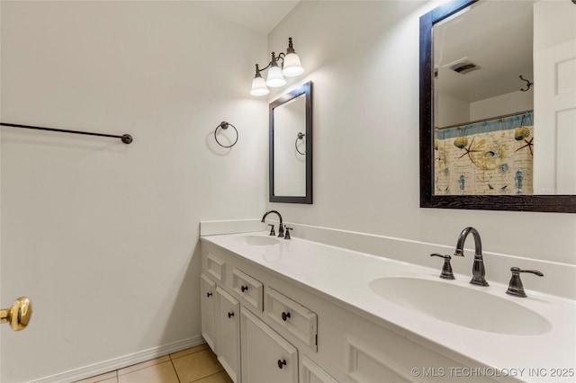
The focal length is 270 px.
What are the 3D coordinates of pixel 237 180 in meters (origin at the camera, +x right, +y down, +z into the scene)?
(-0.41, -0.09, 2.14)

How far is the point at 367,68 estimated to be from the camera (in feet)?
4.65

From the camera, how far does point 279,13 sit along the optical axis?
206cm

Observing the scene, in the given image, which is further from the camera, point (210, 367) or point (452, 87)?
point (210, 367)

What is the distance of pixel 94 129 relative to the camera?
1647 mm

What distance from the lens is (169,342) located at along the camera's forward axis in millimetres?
1859

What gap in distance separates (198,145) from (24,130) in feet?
3.07

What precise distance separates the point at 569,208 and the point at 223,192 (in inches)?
73.2

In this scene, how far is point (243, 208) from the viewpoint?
7.12 feet

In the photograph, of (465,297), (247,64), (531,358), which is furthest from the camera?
(247,64)

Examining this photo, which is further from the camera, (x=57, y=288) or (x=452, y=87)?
(x=57, y=288)

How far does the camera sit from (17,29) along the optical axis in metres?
1.46

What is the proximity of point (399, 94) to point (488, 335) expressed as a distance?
3.36 feet

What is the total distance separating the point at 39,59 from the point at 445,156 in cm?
218

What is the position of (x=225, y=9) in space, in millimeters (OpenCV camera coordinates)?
(-467, -1361, 1993)

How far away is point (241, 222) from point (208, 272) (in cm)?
47

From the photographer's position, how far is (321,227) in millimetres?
1678

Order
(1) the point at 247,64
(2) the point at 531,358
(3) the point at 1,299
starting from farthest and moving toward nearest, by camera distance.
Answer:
1. (1) the point at 247,64
2. (3) the point at 1,299
3. (2) the point at 531,358

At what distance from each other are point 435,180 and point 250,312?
1.02 meters

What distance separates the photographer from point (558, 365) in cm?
48

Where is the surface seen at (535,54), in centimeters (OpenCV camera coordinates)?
(80, -44, 86)

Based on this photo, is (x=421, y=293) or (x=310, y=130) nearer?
(x=421, y=293)

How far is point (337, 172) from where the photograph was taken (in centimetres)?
159
